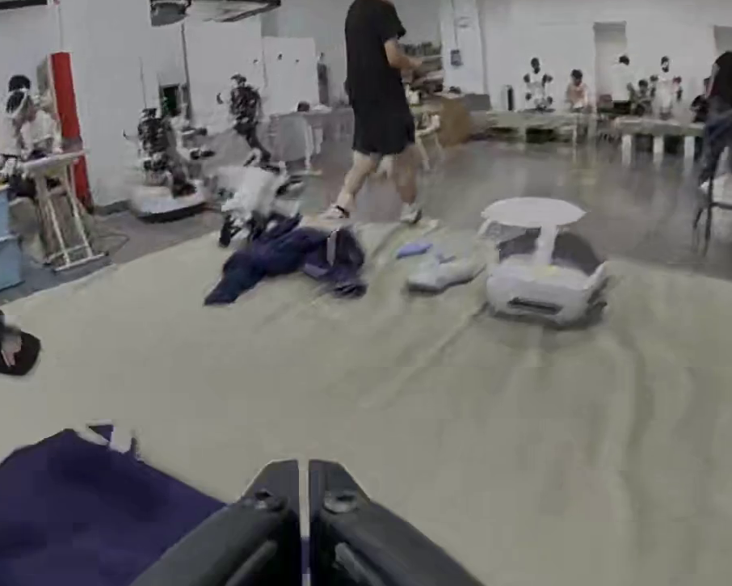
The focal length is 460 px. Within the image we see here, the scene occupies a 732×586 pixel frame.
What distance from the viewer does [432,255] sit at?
0.940 m

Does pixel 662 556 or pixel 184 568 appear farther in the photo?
pixel 662 556

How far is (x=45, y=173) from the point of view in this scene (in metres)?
2.592

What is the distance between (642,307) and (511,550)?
0.513 m

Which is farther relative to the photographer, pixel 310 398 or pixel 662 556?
pixel 310 398

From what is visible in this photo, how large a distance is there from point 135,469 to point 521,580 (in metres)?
0.322

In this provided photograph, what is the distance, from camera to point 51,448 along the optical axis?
33.3 cm

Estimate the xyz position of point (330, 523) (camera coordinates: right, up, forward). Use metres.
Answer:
(-0.006, -0.045, 0.082)

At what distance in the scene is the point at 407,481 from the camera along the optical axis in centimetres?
40.2

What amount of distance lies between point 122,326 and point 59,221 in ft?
9.081

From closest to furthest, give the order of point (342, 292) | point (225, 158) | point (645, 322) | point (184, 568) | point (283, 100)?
1. point (184, 568)
2. point (645, 322)
3. point (342, 292)
4. point (225, 158)
5. point (283, 100)

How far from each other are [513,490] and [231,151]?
4.275m

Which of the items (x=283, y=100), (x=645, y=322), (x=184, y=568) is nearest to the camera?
(x=184, y=568)

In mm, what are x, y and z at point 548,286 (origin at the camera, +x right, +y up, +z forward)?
(262, 7, 631)

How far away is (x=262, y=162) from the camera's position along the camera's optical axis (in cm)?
404.8

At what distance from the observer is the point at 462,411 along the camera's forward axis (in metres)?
0.489

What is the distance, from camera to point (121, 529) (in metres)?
0.293

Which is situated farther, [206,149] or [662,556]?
[206,149]

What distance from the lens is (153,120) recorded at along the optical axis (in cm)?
336.4

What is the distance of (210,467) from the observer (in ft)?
1.380

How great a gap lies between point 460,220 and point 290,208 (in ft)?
6.373

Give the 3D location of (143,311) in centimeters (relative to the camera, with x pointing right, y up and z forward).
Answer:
(-40.4, -3.8, 77.2)

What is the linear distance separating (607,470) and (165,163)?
378.2 cm
